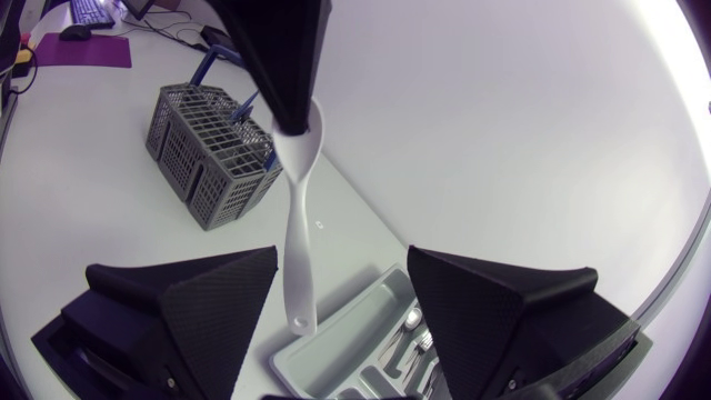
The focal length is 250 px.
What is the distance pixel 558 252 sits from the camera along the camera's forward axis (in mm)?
522

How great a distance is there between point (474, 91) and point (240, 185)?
2.070ft

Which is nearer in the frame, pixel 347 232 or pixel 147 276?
pixel 147 276

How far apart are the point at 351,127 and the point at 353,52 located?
25.6cm

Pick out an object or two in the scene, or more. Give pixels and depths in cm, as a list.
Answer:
- white spoon (297, 222): 11.8 cm
- drawer organizer (322, 340): 33.0 cm

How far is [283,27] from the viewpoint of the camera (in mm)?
83

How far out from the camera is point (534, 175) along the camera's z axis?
1.794 ft

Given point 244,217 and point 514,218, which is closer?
point 244,217

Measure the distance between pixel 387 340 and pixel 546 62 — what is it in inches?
30.99

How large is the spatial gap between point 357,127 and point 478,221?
1.517ft

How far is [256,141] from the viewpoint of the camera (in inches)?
14.74

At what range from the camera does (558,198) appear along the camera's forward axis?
20.31 inches

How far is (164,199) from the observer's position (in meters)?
0.316

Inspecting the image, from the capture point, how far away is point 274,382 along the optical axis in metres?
0.235

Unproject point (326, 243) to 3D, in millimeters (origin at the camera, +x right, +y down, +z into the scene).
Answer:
(-39, 116, 510)

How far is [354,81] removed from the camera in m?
0.762

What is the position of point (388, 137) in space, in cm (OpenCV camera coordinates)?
(12.8, -14.9, 73.6)

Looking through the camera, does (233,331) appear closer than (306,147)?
Yes
